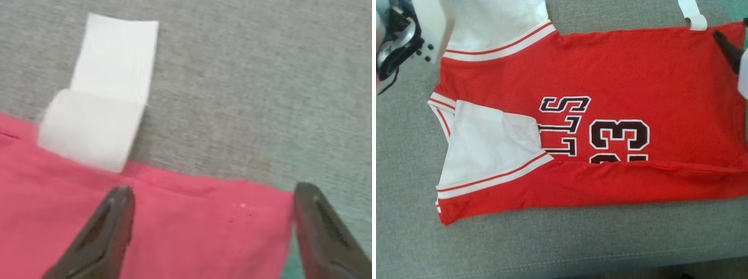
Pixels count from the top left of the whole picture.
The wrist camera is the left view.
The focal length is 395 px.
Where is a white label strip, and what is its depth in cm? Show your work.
Location: (103, 102)
Endpoints: (72, 75), (147, 102)
Size in the image = sqrt((147 - 72)^2 + (102 - 75)^2) = 80 px
Physical size ≈ 2.7 cm
Depth = focal length * physical size / size in the image = 395 * 2.7 / 80 = 13.3 cm
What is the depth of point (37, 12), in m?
0.144
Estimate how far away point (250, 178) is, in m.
0.128
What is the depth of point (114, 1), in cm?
14.9
